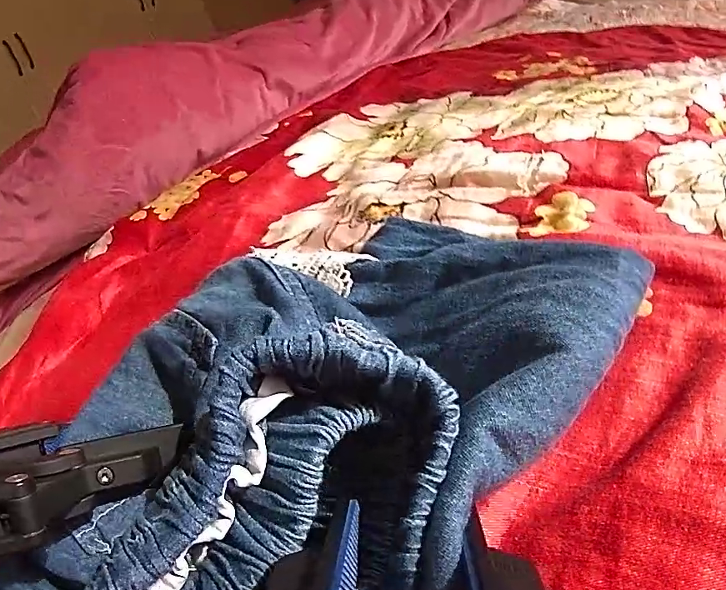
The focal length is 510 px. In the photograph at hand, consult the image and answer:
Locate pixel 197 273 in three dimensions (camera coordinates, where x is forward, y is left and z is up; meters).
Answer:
(0.303, 0.101, 0.015)

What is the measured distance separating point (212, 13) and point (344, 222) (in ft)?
9.88

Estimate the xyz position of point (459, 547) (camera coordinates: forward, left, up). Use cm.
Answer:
(9.7, -2.0, -5.3)

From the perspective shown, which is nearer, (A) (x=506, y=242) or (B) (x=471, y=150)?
(A) (x=506, y=242)

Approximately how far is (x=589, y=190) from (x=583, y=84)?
0.632 ft

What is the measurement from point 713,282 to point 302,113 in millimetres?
557

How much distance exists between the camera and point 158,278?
12.72 inches

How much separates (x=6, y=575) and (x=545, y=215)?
257 mm

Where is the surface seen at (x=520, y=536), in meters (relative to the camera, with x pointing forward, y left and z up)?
(0.111, -0.038, -0.058)

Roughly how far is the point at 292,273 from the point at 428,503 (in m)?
0.11

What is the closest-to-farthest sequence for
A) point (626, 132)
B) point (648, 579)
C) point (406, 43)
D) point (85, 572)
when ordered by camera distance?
point (648, 579)
point (85, 572)
point (626, 132)
point (406, 43)

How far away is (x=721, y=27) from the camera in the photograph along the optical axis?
0.54 meters

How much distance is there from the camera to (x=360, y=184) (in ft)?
1.04

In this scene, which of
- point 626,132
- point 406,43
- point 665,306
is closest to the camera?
point 665,306

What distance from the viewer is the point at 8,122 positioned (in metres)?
1.81

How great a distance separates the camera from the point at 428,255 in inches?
7.48

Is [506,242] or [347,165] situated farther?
[347,165]

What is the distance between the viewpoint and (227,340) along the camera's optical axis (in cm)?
16.8

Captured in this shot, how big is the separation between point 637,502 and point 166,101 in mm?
583

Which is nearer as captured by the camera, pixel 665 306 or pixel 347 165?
pixel 665 306

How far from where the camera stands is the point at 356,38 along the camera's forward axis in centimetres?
70.6

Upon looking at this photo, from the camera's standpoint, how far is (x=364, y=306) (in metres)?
0.18

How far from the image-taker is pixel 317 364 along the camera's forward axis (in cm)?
12.4
